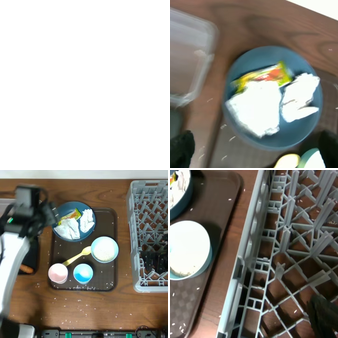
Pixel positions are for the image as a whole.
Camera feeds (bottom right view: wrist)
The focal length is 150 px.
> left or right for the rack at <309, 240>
Pretty sure it's right.
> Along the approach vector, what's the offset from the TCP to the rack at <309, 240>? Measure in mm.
194 mm along the approach axis.
